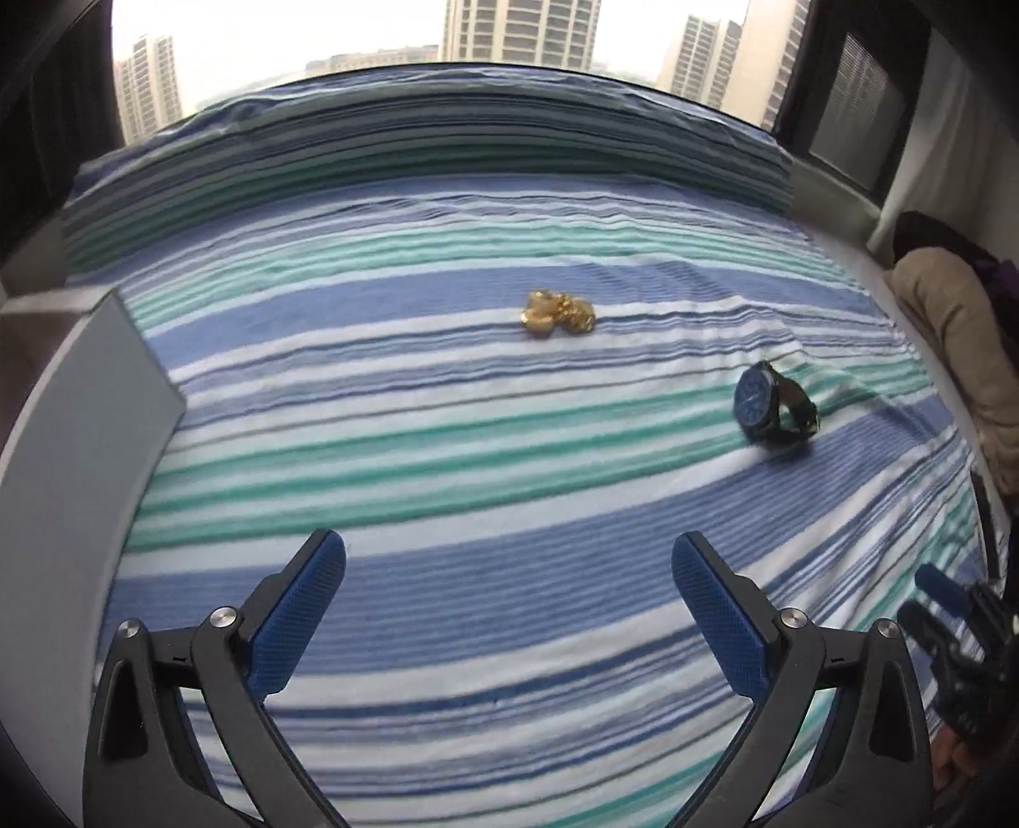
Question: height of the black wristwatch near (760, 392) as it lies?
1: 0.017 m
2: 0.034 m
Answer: 2

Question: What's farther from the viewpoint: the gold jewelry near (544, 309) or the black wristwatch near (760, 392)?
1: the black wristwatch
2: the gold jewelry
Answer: 2

